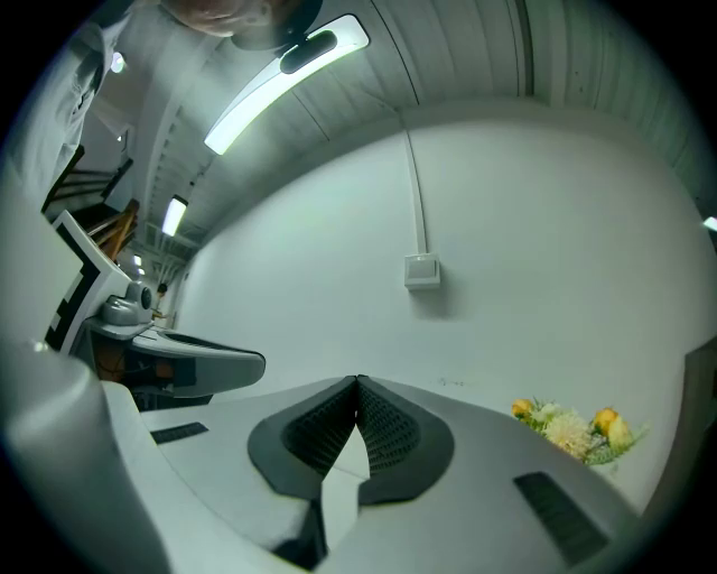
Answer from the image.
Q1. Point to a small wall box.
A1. (421, 269)

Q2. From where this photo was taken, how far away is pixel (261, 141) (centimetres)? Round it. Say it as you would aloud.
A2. One hundred four centimetres.

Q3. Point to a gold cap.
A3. Not in view.

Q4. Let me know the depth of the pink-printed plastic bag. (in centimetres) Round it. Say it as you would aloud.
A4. Can't see any pink-printed plastic bag.

